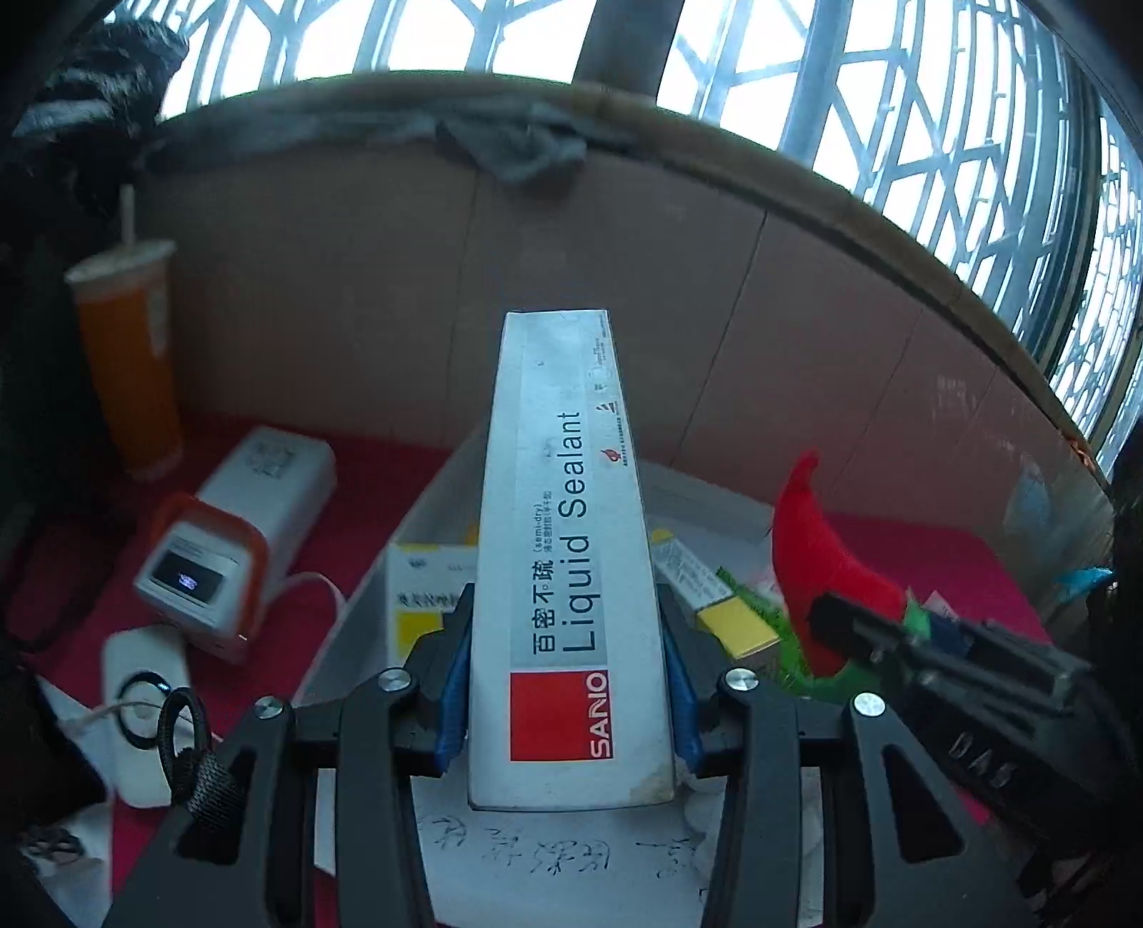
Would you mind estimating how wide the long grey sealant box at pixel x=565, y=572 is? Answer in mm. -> 41 mm
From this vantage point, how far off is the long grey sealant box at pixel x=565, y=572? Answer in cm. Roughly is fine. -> 10 cm
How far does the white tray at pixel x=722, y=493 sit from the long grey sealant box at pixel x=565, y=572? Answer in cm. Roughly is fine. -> 25 cm
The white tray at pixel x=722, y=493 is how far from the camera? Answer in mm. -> 318 mm
